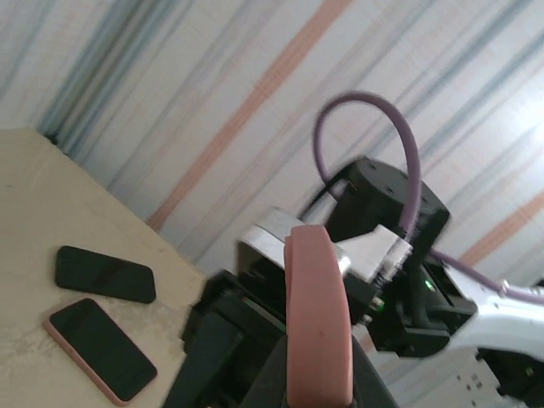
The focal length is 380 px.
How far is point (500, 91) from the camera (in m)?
0.67
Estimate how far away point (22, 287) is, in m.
0.48
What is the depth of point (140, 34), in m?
0.69
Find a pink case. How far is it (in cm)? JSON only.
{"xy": [102, 348], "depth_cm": 49.0}
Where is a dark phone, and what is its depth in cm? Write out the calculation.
Location: (106, 274)
Opposite edges: (55, 265), (154, 284)
Size in the image = √((154 − 55)² + (284 − 265)²) = 101 px
Real size ≈ 14.8 cm
Depth = focal length × real size ÷ size in the image = 380 × 14.8 ÷ 101 = 55.7 cm
